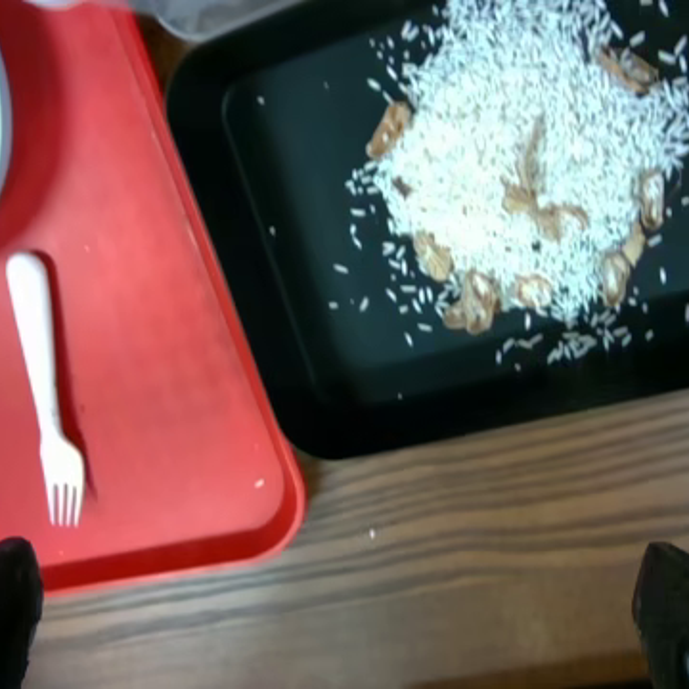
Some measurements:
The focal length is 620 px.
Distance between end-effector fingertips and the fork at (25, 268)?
28.7 cm.
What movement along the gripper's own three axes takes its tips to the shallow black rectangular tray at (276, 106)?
2.9 cm to the left, 5.2 cm up, 22.6 cm forward.
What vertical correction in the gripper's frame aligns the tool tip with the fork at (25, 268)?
2.7 cm down.
